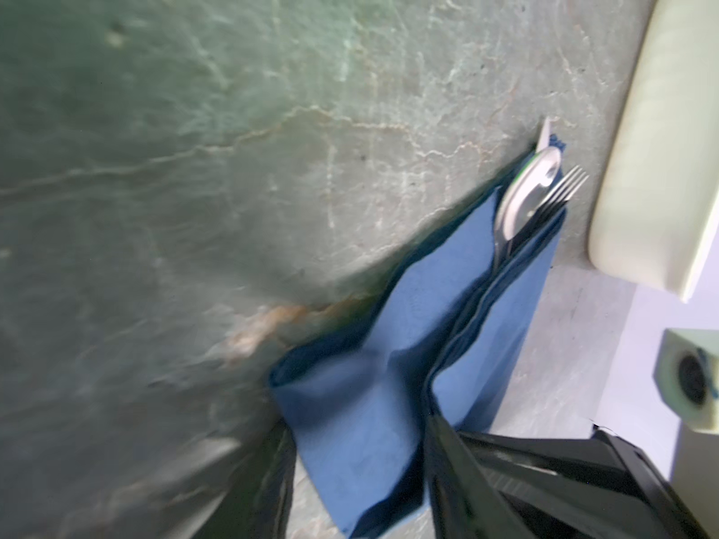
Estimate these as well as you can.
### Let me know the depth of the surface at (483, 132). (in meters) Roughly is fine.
0.13 meters.

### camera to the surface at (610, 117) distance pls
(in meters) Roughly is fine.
About 0.23 meters.

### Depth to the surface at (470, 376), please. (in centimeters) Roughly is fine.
15 centimeters from the camera.

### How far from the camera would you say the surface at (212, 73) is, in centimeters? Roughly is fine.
Estimated at 6 centimeters.

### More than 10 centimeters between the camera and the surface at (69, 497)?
no

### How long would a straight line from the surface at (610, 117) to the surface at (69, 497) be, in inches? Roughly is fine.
~13 inches

